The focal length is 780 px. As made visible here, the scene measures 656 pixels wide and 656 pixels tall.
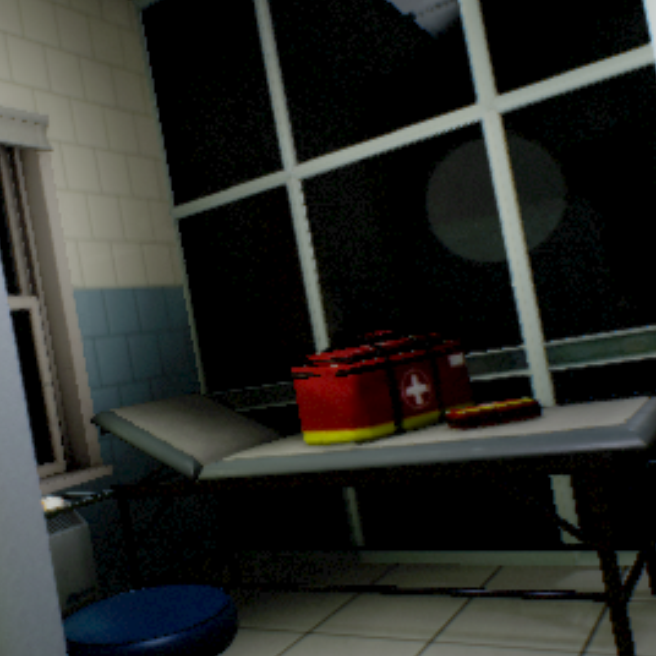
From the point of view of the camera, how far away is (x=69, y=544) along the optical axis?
3190 millimetres

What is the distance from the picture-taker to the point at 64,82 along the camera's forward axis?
12.6ft

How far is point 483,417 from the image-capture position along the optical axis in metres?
2.90

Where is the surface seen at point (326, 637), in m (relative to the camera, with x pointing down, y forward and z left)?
(1.20, 3.06, 0.03)

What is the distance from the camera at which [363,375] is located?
9.69ft

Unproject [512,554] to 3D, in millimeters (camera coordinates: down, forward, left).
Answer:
(1025, 3731, -786)

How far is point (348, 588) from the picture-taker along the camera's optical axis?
2974mm

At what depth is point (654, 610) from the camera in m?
3.00

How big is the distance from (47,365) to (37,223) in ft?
2.25

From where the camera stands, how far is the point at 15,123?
341cm

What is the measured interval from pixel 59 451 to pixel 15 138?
4.83 ft

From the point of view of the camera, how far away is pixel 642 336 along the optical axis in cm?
348

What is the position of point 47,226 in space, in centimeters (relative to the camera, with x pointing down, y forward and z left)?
(-49, 357, 135)

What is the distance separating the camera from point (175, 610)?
67.4 inches
